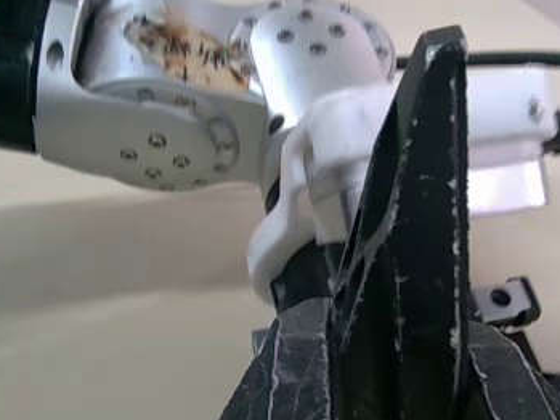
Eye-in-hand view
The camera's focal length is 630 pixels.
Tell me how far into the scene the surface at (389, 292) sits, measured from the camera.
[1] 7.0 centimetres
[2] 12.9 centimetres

1

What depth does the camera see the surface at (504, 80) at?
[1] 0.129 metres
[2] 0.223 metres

1

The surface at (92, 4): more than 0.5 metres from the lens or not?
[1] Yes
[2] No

2

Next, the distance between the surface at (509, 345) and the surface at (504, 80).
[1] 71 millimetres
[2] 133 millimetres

1

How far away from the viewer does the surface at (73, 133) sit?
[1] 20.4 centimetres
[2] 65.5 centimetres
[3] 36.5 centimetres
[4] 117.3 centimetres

1

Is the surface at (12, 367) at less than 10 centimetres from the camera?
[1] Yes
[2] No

2

